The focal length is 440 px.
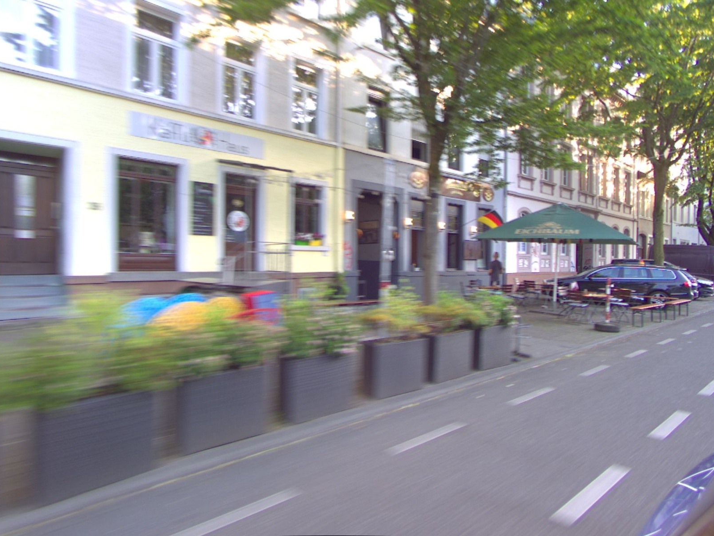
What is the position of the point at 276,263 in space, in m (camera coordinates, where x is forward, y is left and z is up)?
(11.64, 2.15, 0.12)

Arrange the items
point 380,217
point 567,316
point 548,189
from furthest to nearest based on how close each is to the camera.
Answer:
point 548,189 → point 380,217 → point 567,316

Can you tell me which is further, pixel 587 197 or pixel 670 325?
pixel 587 197

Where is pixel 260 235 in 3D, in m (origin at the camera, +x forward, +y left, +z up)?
(11.41, 2.51, 0.82)

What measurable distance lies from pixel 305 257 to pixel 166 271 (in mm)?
3940

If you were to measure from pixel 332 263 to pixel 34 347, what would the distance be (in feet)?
26.2

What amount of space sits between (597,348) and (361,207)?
9.72 m

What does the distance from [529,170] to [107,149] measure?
18492 mm

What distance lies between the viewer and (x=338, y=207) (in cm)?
1308

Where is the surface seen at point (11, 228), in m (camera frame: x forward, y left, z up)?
(8.59, 6.97, 0.78)

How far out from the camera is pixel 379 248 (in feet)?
51.7

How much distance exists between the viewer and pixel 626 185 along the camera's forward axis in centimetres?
3009

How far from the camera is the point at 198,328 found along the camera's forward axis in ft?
18.1

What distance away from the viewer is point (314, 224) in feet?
43.2

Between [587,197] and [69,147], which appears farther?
[587,197]

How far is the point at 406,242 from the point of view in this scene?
15242 mm

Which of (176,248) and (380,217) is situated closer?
(176,248)

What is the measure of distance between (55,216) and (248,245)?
409cm

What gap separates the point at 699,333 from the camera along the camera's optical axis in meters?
10.1

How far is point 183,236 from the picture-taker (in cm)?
998

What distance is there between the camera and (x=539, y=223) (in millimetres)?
12795

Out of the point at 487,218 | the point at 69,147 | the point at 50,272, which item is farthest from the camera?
the point at 487,218

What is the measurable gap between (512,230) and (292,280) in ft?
21.3
